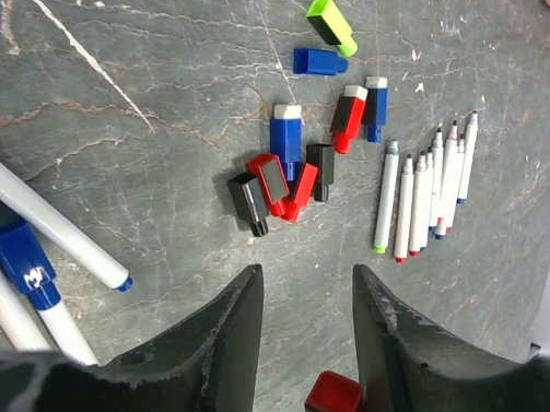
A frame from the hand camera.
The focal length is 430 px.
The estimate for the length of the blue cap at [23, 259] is 3.4 centimetres.
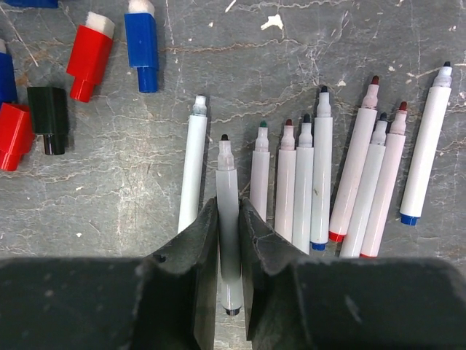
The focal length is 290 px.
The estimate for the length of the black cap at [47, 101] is 3.3 centimetres.
